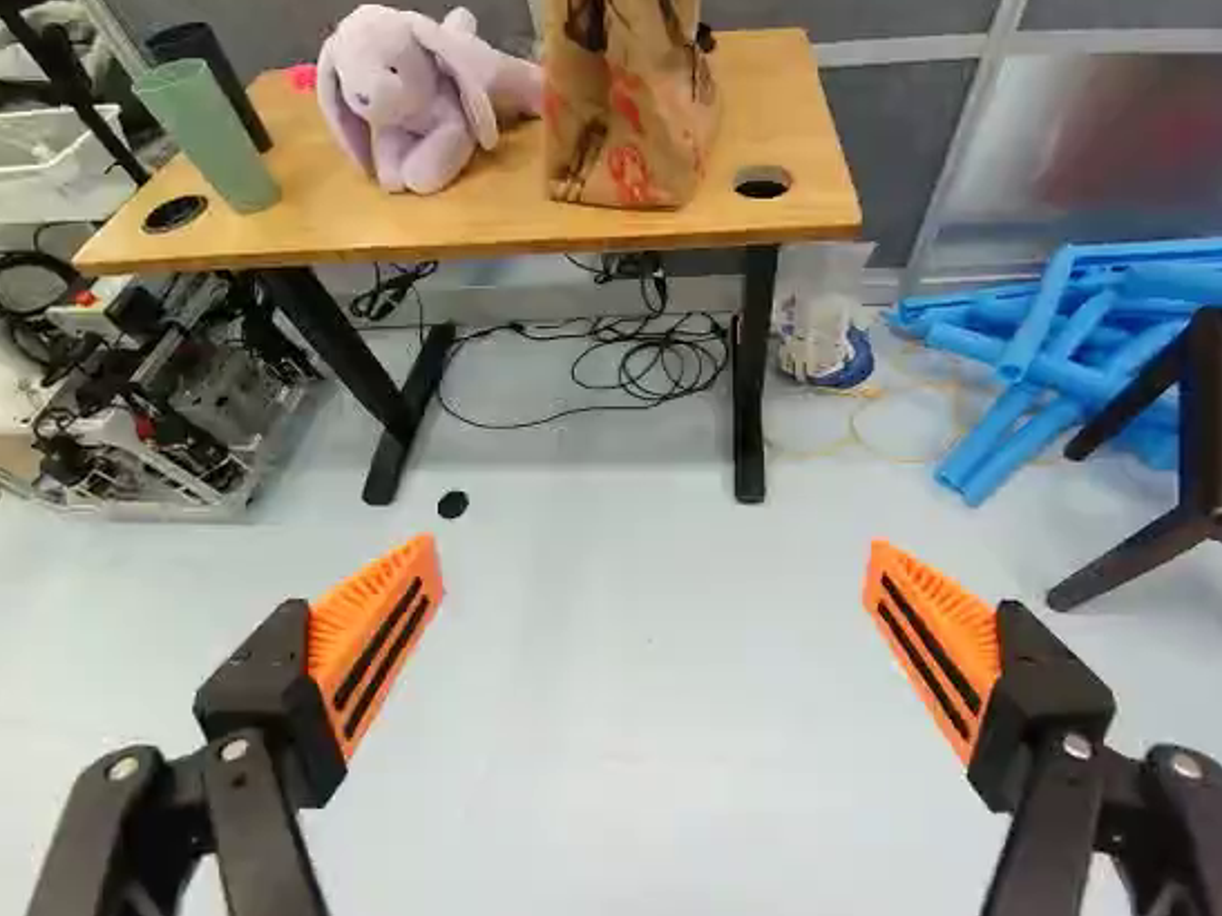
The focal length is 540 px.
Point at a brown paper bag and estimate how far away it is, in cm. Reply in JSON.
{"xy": [628, 45], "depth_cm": 51.1}
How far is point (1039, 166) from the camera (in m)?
1.216
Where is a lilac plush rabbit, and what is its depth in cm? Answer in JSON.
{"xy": [412, 97], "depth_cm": 65.2}
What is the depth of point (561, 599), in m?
1.113
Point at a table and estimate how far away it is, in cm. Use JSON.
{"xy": [785, 92], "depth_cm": 82.1}
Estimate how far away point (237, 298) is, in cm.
123.0
